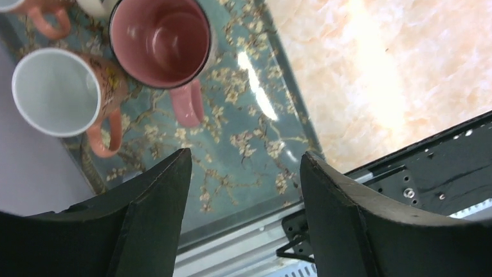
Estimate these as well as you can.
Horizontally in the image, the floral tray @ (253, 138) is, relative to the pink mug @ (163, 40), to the right.
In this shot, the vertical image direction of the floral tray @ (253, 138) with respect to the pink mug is down.
